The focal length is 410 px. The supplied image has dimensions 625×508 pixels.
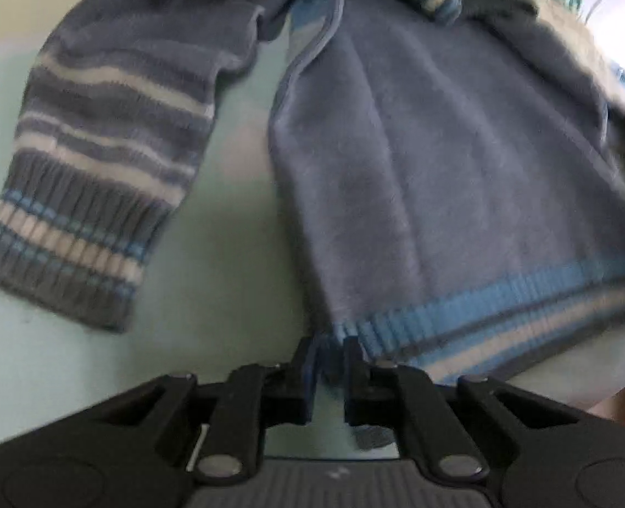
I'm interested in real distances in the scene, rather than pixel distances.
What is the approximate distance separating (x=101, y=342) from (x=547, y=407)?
157 millimetres

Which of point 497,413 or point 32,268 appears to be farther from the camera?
point 32,268

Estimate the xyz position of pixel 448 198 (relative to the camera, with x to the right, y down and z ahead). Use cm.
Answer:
(7.9, -3.2, 22.8)

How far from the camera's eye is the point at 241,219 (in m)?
0.19

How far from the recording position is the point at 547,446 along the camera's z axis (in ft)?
0.19

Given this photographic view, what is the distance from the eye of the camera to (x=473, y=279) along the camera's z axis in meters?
0.21

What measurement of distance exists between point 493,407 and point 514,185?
0.713 ft

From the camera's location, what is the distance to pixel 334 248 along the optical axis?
192mm

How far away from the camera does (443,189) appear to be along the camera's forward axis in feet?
0.75

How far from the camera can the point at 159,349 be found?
15.8 centimetres

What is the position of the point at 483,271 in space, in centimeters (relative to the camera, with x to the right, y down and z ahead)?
(9.6, 1.0, 21.6)

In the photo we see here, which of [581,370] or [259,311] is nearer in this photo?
[259,311]

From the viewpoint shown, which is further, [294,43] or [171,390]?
[294,43]

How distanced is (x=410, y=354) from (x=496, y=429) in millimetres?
111

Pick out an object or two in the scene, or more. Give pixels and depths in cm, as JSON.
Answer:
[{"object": "grey-blue striped sweater", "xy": [440, 146], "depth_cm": 24.2}]

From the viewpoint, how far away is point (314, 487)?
56mm

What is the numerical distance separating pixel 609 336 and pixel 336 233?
9.27 inches

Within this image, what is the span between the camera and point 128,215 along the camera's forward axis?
16.7 centimetres
